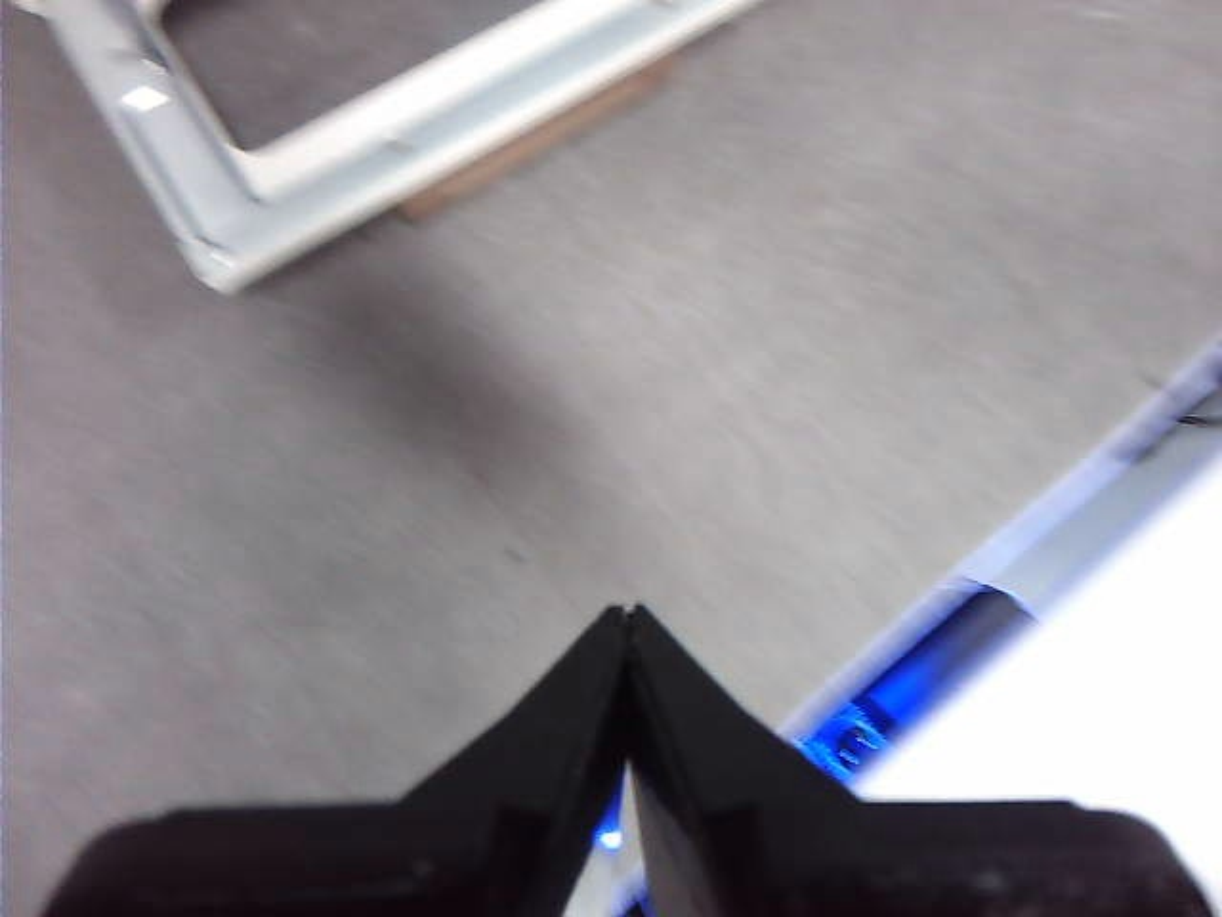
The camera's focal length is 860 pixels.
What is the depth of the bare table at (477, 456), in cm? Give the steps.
Real span ≈ 42.4 cm
Endpoints: (14, 467), (1096, 442)
Span in the image = √((1096 - 14)² + (467 - 442)²) = 1082 px
Distance = focal length · real span / span in the image = 860 · 42.4 / 1082 = 33.7 cm
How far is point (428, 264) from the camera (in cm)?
36.2
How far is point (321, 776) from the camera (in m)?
0.31
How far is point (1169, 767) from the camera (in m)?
0.31
